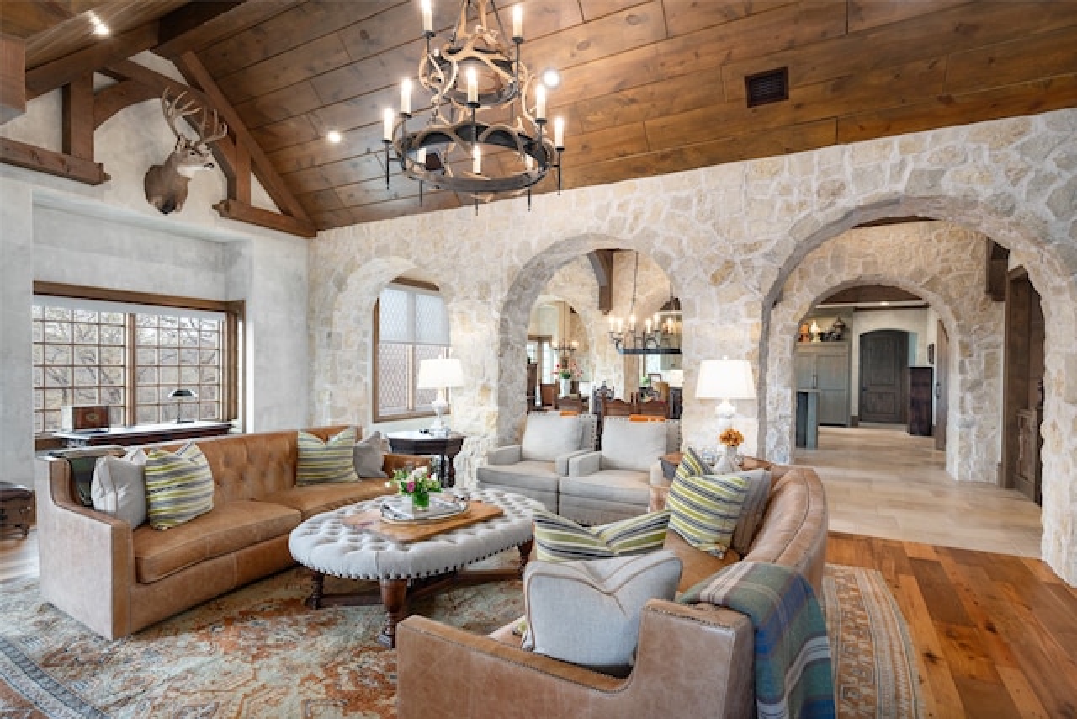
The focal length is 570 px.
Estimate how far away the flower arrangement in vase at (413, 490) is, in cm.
308.4
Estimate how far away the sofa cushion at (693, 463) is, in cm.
298.1
